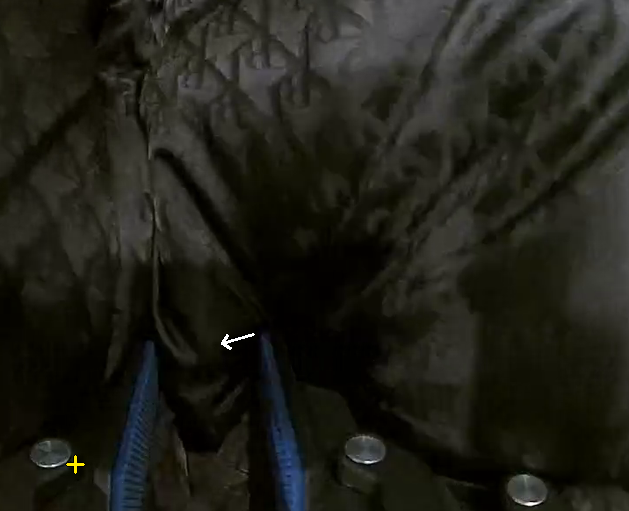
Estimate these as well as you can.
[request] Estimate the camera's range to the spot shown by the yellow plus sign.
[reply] 7.4 centimetres.
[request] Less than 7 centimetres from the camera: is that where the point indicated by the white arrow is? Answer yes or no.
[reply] No.
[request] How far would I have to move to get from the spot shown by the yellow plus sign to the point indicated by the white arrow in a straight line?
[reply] 4.9 centimetres.
